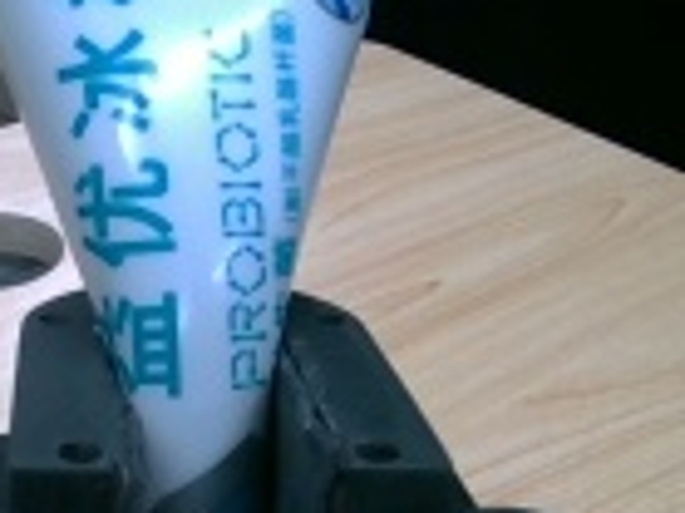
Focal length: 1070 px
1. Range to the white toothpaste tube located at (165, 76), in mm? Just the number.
84
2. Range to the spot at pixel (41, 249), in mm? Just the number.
359
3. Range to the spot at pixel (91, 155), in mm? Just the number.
85
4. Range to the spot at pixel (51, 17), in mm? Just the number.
83
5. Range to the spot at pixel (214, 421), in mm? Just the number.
90
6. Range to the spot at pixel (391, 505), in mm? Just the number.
79
